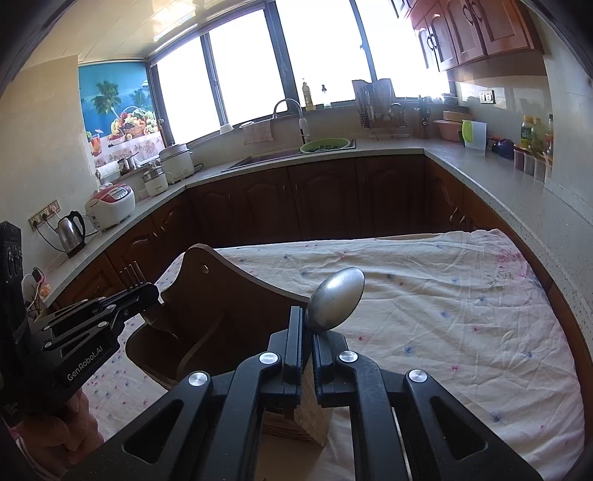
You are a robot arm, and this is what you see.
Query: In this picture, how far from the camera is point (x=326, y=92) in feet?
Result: 4.5 ft
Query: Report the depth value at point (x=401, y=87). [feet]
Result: 4.1 ft
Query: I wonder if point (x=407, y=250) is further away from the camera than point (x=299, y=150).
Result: no
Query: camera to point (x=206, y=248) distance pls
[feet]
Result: 0.4 ft
